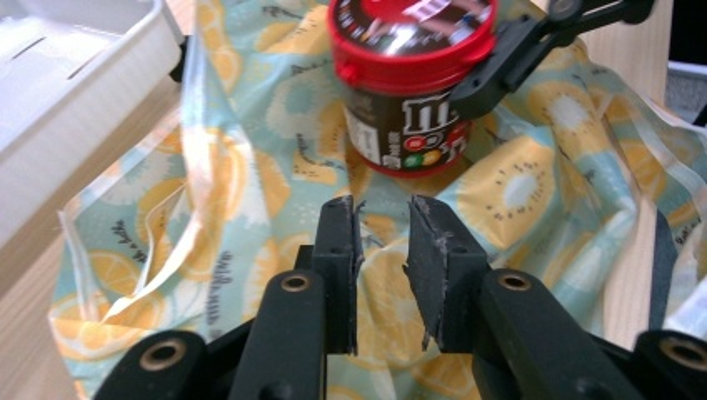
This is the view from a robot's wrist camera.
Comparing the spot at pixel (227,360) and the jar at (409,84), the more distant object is the jar at (409,84).
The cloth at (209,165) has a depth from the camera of 12.0 centimeters.
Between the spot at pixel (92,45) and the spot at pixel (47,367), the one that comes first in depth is the spot at pixel (47,367).
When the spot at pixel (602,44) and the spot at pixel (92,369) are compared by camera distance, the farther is the spot at pixel (602,44).
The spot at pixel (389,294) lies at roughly 13.2 centimeters from the camera.
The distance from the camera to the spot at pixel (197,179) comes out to 12.0 centimeters.
